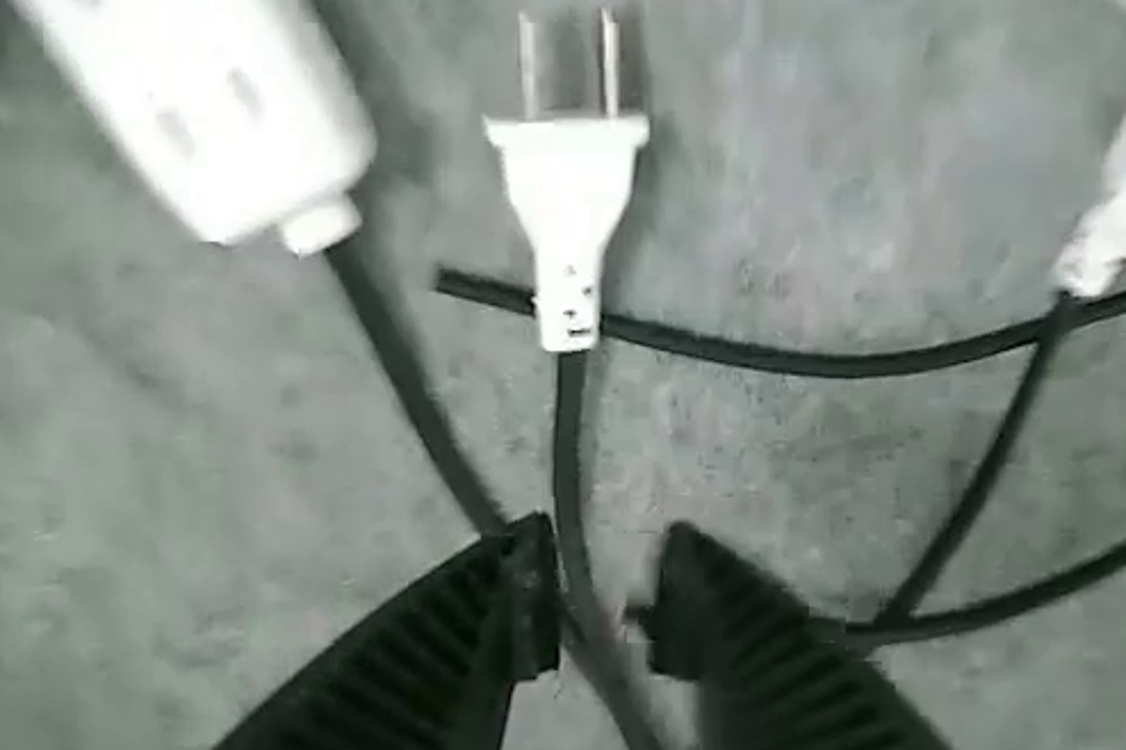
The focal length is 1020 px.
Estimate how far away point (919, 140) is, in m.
0.169
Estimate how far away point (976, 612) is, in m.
0.206
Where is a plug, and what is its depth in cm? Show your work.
Position in the image: (568, 165)
Endpoints: (506, 194), (634, 160)
Size in the image = √((634 − 506)² + (194 − 160)²) = 132 px
Physical size ≈ 2.1 cm
Depth = focal length × physical size / size in the image = 1020 × 2.1 / 132 = 16.2 cm
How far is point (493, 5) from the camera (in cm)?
16.0
